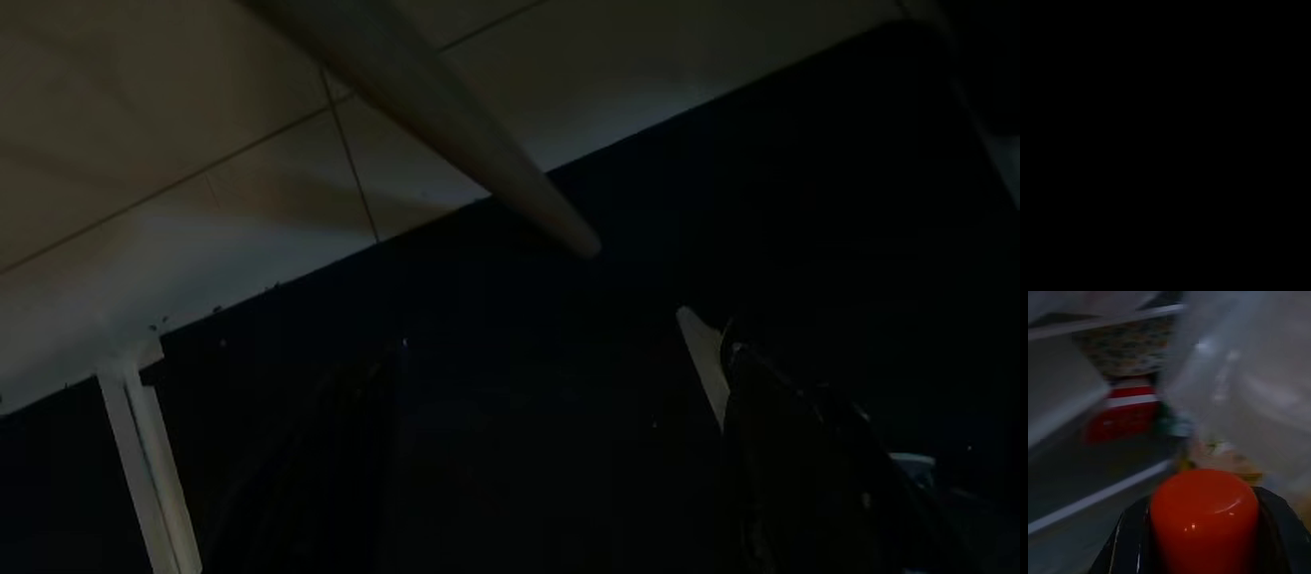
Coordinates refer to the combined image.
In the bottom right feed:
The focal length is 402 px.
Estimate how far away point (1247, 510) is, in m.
0.086
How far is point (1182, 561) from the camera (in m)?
0.084
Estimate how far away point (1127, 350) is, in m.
0.603
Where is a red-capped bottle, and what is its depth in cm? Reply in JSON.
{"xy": [1203, 526], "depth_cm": 8.2}
